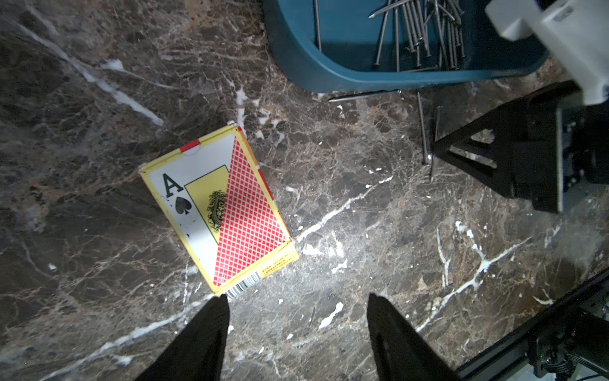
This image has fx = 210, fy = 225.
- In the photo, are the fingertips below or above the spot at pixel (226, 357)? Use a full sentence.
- In the photo, the fingertips are above the spot at pixel (226, 357).
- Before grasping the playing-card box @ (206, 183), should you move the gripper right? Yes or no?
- No
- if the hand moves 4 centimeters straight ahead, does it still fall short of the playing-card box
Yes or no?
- Yes
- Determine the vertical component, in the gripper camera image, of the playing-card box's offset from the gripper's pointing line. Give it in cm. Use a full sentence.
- In end-effector coordinates, the vertical delta from the gripper's pointing axis to the playing-card box is 2.5 centimeters up.
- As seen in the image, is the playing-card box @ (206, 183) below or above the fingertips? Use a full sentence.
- In the image, the playing-card box @ (206, 183) is above the fingertips.
